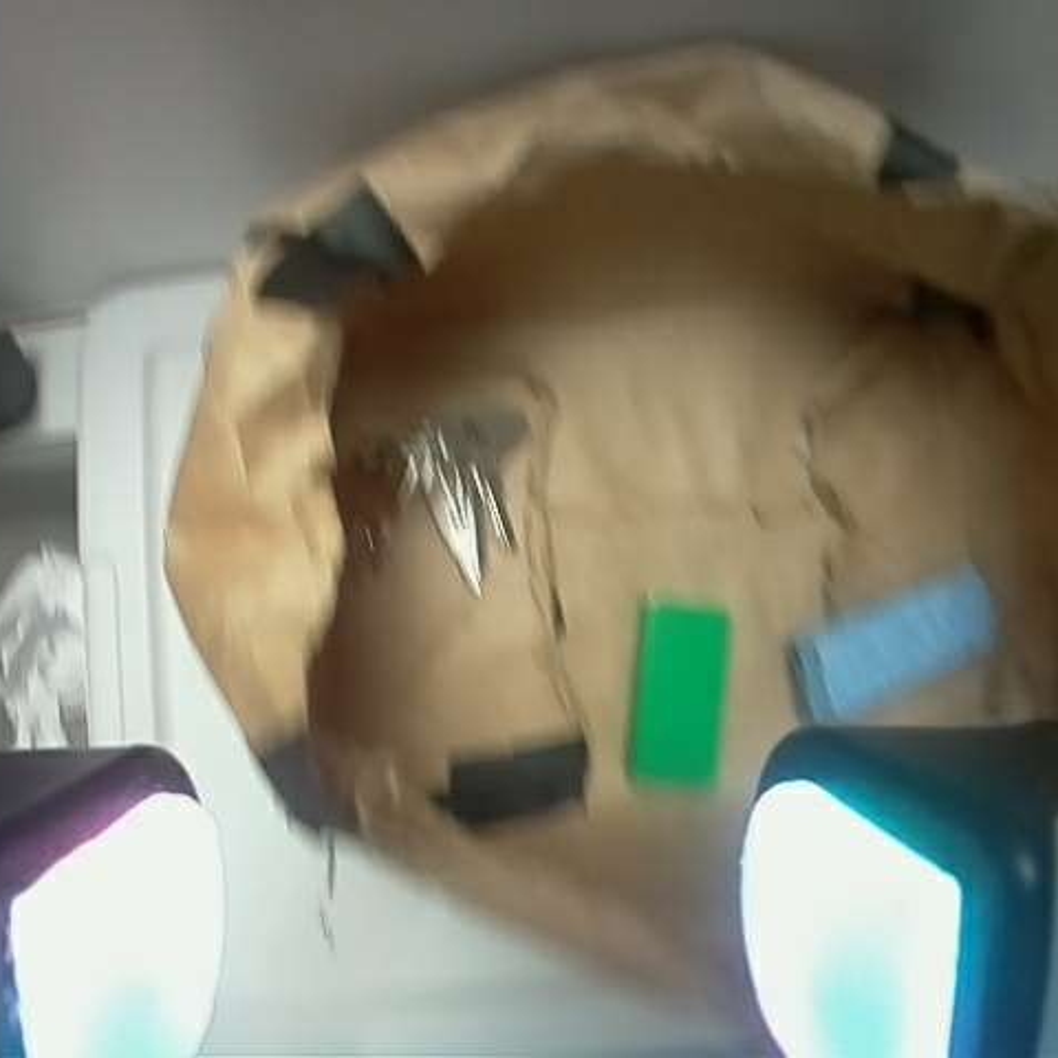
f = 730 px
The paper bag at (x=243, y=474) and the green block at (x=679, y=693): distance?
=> around 16.3 centimetres
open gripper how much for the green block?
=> around 3.1 centimetres
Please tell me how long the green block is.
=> around 6.2 centimetres
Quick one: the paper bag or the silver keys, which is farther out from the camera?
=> the silver keys
